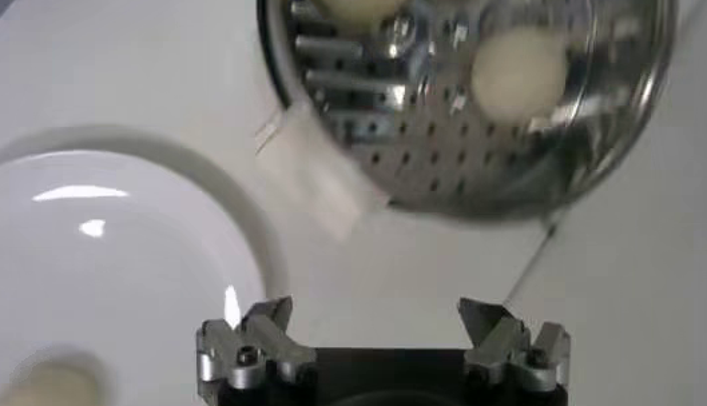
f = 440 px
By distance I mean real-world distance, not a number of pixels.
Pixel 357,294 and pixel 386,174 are 8 in apart.
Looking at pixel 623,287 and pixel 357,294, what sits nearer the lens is pixel 357,294.
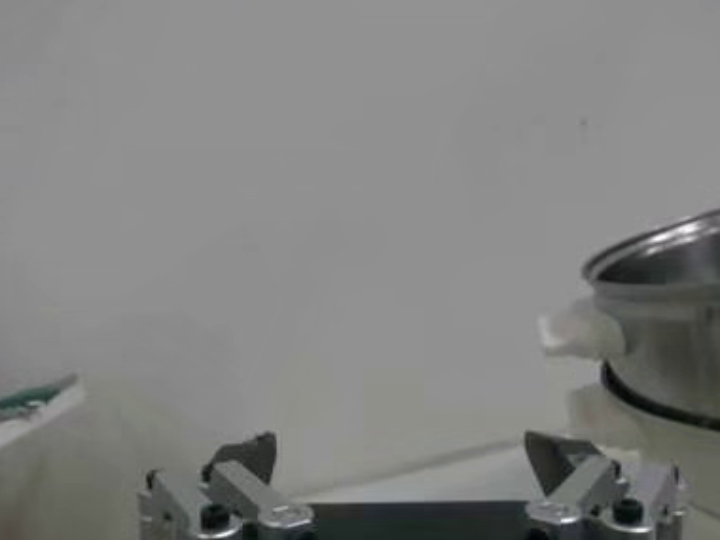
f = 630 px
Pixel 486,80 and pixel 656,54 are 7 in apart.
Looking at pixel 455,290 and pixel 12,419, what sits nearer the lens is pixel 12,419.
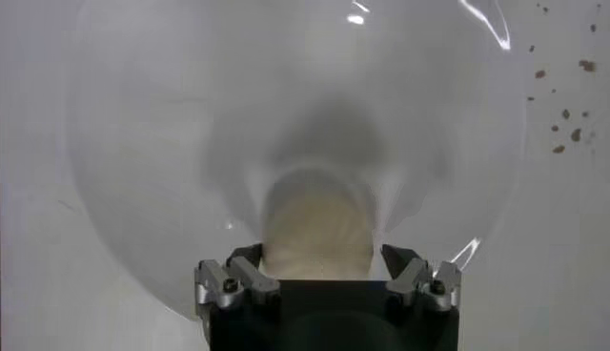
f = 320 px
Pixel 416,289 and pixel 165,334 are 8 in apart.
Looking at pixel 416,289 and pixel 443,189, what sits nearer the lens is pixel 416,289.
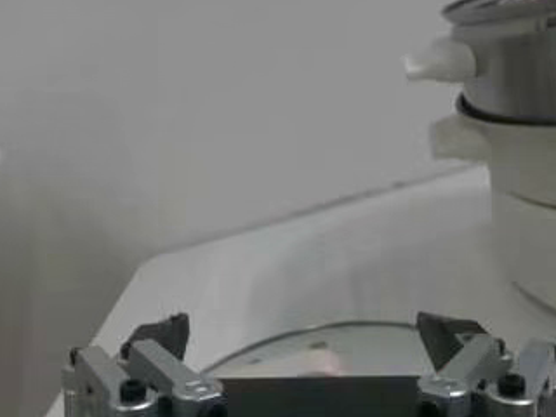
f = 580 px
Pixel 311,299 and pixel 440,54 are 10 in apart.
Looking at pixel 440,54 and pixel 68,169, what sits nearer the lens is pixel 440,54.
